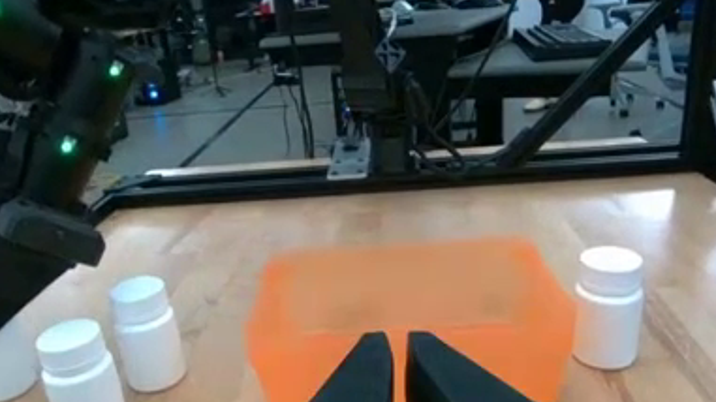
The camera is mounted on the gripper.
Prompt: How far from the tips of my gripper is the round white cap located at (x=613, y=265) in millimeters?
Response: approx 304 mm

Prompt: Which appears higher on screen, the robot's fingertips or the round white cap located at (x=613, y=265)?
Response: the round white cap located at (x=613, y=265)

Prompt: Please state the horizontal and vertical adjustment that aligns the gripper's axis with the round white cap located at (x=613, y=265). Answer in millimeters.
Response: right by 157 mm, then down by 82 mm

